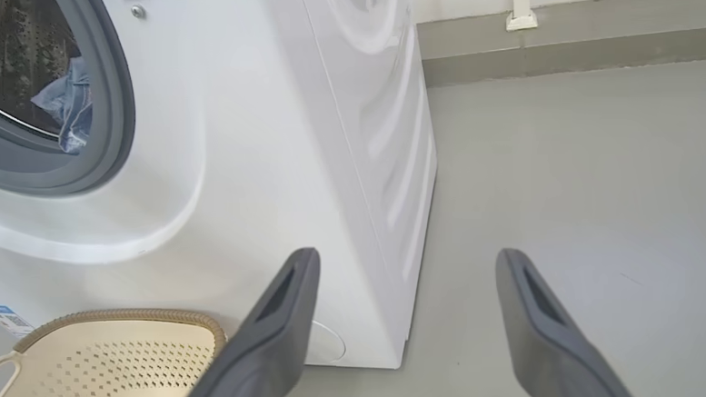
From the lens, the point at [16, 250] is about 49 cm away.
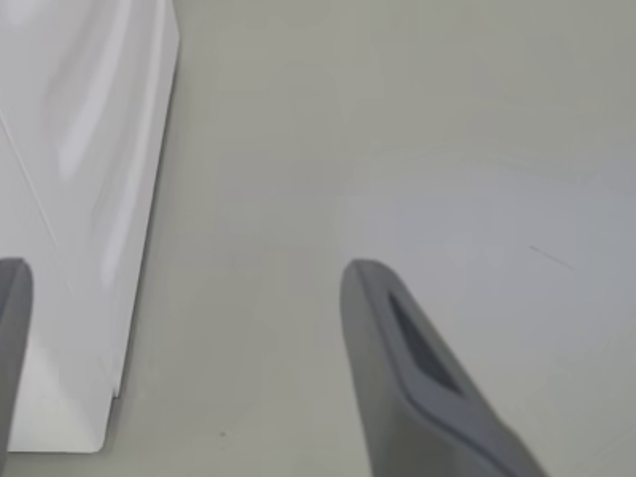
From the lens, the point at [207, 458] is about 44 cm away.
